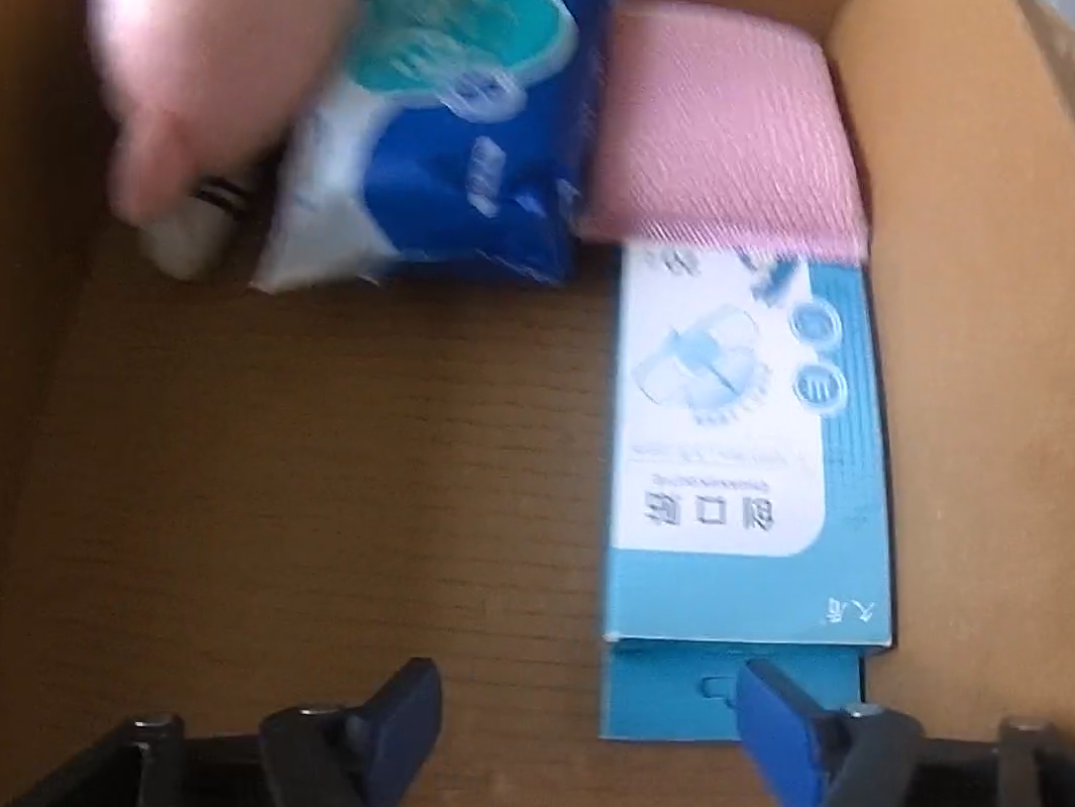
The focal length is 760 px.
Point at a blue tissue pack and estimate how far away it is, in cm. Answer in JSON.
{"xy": [746, 495], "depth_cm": 18.5}
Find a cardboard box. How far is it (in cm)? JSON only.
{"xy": [74, 490], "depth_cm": 19.6}
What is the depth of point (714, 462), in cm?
18.9
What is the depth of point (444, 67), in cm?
18.6
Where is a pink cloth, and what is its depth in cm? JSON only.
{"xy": [724, 143], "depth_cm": 21.4}
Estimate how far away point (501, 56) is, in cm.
18.8
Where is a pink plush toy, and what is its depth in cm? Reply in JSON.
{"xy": [219, 7], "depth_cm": 14.9}
